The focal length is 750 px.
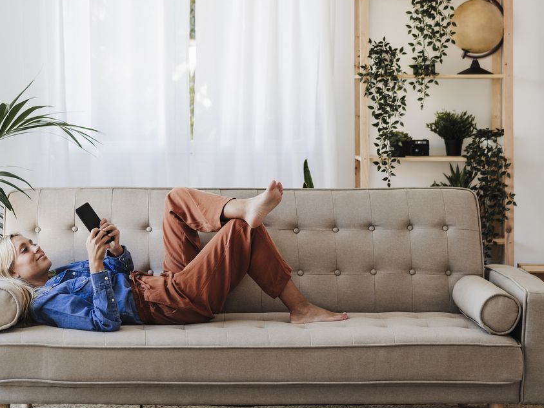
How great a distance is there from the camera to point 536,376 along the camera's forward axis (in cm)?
242

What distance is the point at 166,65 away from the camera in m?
3.72

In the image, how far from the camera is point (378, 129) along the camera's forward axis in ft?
12.3

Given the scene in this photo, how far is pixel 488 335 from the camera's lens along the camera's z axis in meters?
2.43

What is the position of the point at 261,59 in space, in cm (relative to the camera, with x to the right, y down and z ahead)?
(-5, -73, 376)

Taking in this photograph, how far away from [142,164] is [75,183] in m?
0.35

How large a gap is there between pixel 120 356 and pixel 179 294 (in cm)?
33

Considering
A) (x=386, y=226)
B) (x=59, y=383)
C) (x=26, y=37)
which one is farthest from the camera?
(x=26, y=37)

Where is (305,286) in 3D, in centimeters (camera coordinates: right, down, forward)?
(13, 31, 284)

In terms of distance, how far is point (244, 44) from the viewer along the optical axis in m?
3.75

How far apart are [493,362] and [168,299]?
106cm

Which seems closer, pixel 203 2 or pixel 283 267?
pixel 283 267

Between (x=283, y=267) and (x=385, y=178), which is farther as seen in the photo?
(x=385, y=178)

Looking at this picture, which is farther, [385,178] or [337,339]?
[385,178]

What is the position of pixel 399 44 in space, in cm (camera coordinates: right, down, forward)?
(65, -82, 390)

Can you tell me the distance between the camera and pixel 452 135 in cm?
380

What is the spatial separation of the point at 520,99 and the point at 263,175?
52.3 inches

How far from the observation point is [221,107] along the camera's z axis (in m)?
3.79

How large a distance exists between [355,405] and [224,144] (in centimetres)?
152

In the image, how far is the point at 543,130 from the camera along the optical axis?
3.86 m

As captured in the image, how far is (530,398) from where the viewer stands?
2.43 m

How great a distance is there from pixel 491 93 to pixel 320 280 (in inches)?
66.6

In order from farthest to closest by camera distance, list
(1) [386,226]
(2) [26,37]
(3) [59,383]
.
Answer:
(2) [26,37] > (1) [386,226] > (3) [59,383]
